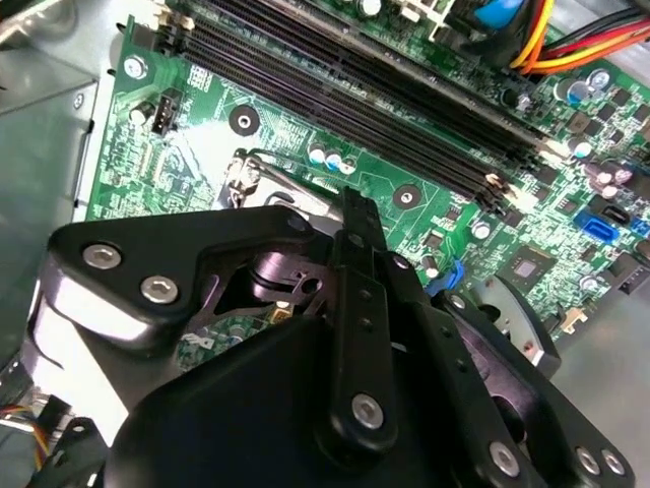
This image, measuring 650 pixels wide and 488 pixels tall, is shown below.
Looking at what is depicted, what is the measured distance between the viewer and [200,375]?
6.4 cm

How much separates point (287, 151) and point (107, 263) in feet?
0.349

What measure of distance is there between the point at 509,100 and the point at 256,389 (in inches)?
5.52

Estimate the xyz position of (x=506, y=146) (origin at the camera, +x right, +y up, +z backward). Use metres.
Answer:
(0.073, 0.038, -0.159)

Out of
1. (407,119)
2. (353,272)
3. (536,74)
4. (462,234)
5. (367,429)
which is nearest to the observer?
(367,429)

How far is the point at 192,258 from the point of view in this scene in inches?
3.19

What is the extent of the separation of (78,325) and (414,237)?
0.480ft

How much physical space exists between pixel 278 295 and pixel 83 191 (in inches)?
4.90

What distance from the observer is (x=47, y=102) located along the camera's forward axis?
0.426 feet

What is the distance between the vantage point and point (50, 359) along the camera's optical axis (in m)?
0.074

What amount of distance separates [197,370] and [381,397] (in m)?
0.031

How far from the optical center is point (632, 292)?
0.187 m

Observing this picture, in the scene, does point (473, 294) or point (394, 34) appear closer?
point (394, 34)

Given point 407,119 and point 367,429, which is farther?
point 407,119

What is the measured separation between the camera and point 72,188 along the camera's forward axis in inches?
7.08

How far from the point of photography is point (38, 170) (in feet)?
0.467

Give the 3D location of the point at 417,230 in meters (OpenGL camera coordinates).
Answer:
(0.043, 0.005, -0.184)

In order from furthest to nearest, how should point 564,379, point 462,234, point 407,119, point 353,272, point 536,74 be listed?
point 564,379
point 462,234
point 407,119
point 536,74
point 353,272

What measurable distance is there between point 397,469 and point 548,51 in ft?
0.396

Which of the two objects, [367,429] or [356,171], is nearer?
[367,429]

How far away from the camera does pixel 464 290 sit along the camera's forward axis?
0.579 ft

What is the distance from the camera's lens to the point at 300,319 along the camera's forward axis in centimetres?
8.8

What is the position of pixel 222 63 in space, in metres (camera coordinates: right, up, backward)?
(-0.036, 0.064, -0.144)
